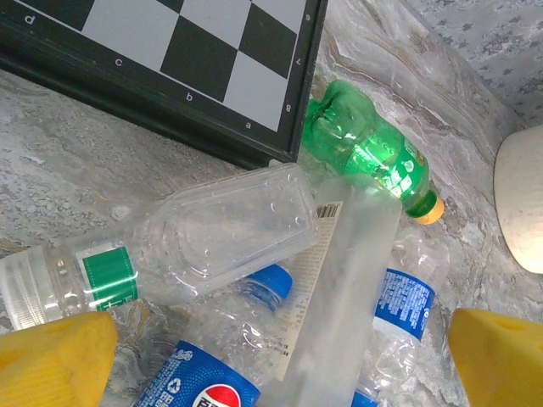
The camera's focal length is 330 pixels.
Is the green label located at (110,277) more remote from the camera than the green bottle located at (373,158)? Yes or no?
no
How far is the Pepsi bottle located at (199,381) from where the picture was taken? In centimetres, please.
16.4 cm
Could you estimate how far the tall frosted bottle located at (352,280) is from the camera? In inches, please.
8.9 in
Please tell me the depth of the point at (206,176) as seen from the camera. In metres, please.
0.235 m
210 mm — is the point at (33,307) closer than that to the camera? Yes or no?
yes
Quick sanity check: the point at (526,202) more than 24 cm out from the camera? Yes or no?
yes
